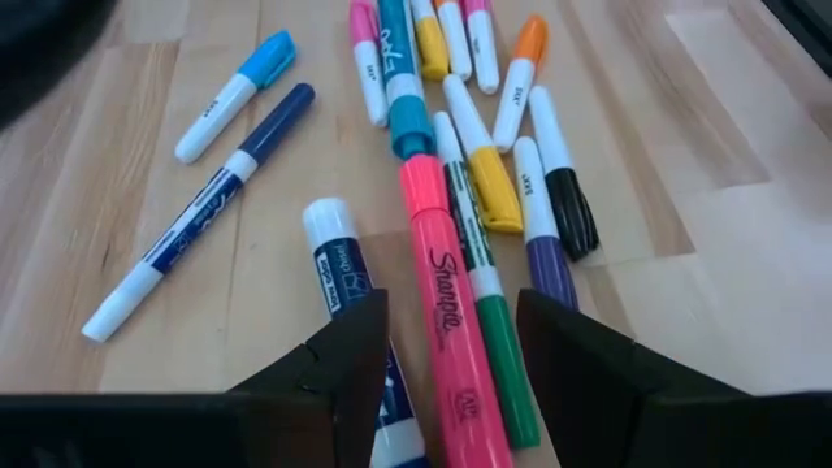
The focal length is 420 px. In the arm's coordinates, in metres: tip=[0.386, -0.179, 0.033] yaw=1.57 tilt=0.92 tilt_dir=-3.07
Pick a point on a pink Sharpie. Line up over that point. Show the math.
Pink Sharpie: at (449, 278)
Where the gripper would land: (459, 342)
Offset right in the image ≈ -0.002 m
Offset up in the image ≈ 0.021 m
Image right, in the arm's axes = (cos(yaw), sin(yaw)) = (cos(1.57), sin(1.57)) = (0.001, 1.000)
Image up, in the arm's axes = (-sin(yaw), cos(yaw)) = (-1.000, 0.001)
Move = offset right · image right + offset up · image up = -0.002 · (0.001, 1.000) + 0.021 · (-1.000, 0.001) = (-0.021, -0.002) m
Target = tip + move = (0.386, -0.179) + (-0.021, -0.002) = (0.365, -0.181) m
Length of the move = √((-0.021)² + (-0.002)²) = 0.021 m
Lined up before the move (within 0.02 m)? 0.021 ≥ 0.02, so no
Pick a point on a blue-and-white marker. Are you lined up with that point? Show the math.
Blue-and-white marker: at (341, 265)
Where the gripper would land: (459, 342)
Offset right in the image ≈ -0.038 m
Offset up in the image ≈ 0.026 m
Image right, in the arm's axes = (cos(yaw), sin(yaw)) = (cos(1.57), sin(1.57)) = (0.001, 1.000)
Image up, in the arm's axes = (-sin(yaw), cos(yaw)) = (-1.000, 0.001)
Move = offset right · image right + offset up · image up = -0.038 · (0.001, 1.000) + 0.026 · (-1.000, 0.001) = (-0.026, -0.038) m
Target = tip + move = (0.386, -0.179) + (-0.026, -0.038) = (0.360, -0.217) m
Length of the move = √((-0.026)² + (-0.038)²) = 0.046 m
Lined up (within 0.02 m)? 0.046 ≥ 0.02, so no
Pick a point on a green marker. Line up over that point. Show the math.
Green marker: at (501, 351)
Where the gripper would land: (459, 342)
Offset right in the image ≈ 0.013 m
Offset up in the image ≈ -0.002 m
Image right, in the arm's axes = (cos(yaw), sin(yaw)) = (cos(1.57), sin(1.57)) = (0.001, 1.000)
Image up, in the arm's axes = (-sin(yaw), cos(yaw)) = (-1.000, 0.001)
Move = offset right · image right + offset up · image up = 0.013 · (0.001, 1.000) + (-0.002) · (-1.000, 0.001) = (0.002, 0.013) m
Target = tip + move = (0.386, -0.179) + (0.002, 0.013) = (0.388, -0.166) m
Length of the move = √(0.002² + 0.013²) = 0.013 m
Lined up before the move (within 0.02 m)? 0.013 < 0.02, so yes
